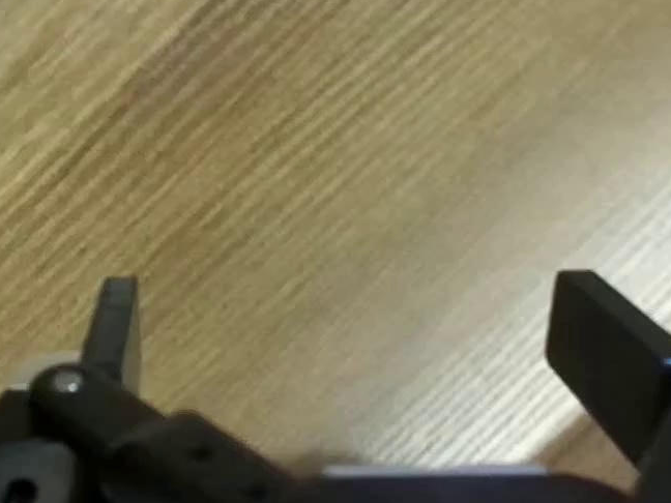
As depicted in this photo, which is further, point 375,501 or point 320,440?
point 320,440

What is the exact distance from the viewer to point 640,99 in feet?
0.829

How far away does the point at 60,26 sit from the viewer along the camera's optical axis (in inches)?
7.95

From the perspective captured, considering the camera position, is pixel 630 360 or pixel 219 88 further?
pixel 219 88

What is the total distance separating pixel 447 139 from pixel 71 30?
117 millimetres

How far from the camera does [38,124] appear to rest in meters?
0.209

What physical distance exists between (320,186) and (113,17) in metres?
0.080

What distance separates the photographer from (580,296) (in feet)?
0.520

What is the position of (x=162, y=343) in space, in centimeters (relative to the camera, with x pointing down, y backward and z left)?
(3.0, -24.0, 5.6)

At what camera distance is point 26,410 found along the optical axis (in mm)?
108

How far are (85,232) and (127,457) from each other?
0.481 ft

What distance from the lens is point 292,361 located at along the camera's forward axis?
0.828ft

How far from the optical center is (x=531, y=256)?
0.260 meters

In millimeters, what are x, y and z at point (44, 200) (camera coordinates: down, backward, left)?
(-15, -217, 87)

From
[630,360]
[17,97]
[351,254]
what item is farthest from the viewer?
[351,254]

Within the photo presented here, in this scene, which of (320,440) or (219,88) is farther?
(320,440)

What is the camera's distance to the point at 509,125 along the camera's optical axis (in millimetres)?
245

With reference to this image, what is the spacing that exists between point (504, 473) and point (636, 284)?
7.46 inches

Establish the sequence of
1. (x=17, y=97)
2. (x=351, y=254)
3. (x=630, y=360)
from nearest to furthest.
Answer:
(x=630, y=360), (x=17, y=97), (x=351, y=254)

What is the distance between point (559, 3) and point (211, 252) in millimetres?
129

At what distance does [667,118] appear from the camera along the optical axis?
0.257 meters

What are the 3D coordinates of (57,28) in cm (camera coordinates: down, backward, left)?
(-6.3, -20.2, 7.7)

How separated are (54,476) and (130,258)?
0.416ft
